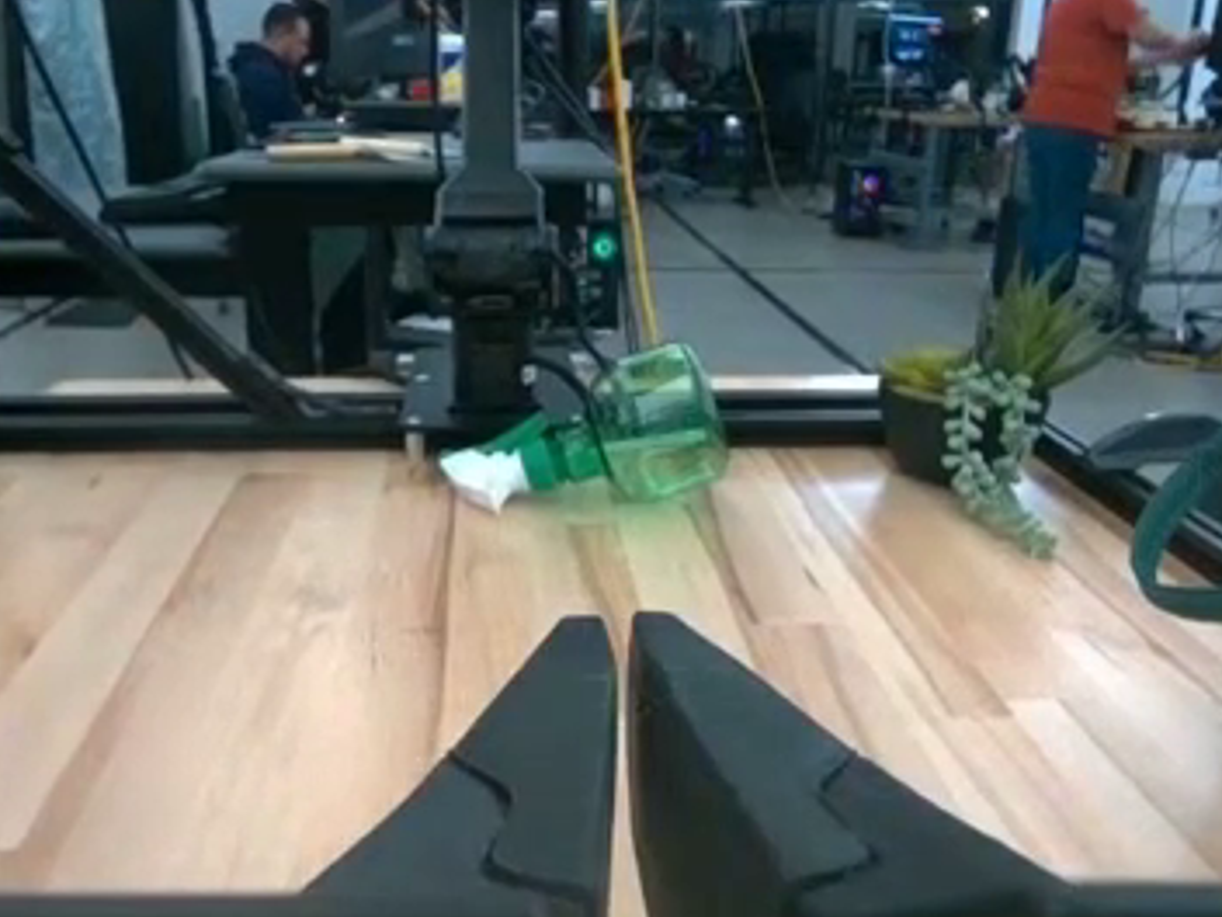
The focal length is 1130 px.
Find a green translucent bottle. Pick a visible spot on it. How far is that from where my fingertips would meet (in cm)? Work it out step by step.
Where the fingertips would meet: at (622, 661), depth: about 10.9 cm
Green translucent bottle: at (643, 439), depth: about 67.6 cm
Forward = object depth - fingertip depth = 67.6 - 10.9 = 56.7 cm
Right of the fingertips: about 6.8 cm
Down from the fingertips: about -3.7 cm
Total distance = sqrt(forward^2 + right^2 + down^2) = sqrt(56.7^2 + 6.8^2 + (-3.7)^2) = 57.2 cm
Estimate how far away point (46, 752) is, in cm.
42.9
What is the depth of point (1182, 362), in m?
4.327
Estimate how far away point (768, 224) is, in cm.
588.8
